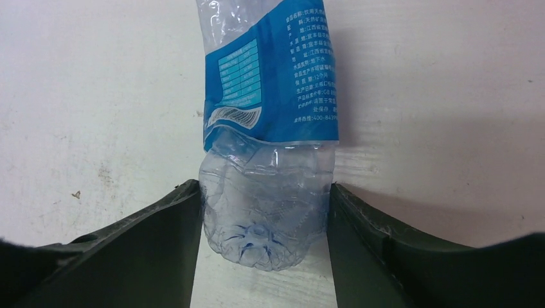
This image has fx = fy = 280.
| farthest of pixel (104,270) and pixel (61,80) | pixel (61,80) |
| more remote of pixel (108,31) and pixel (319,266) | pixel (108,31) |
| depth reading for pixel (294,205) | 0.13 metres |
